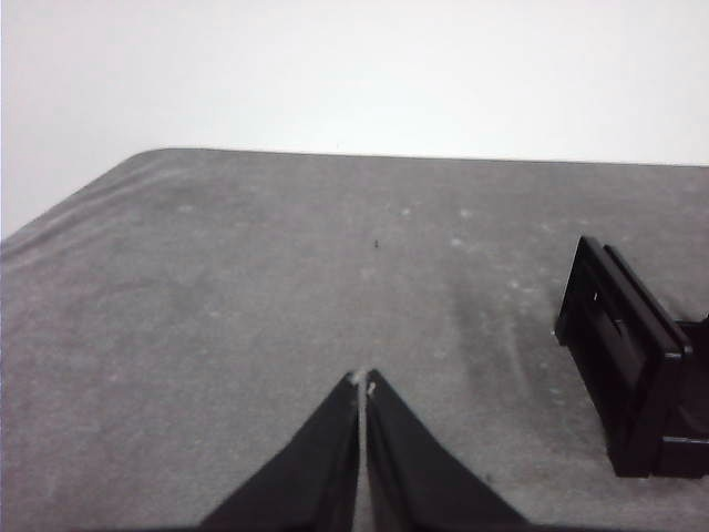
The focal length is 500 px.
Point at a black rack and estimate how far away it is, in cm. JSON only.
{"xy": [632, 366], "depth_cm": 25.7}
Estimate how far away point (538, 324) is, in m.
0.372
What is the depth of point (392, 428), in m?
0.092
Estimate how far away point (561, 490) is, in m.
0.250
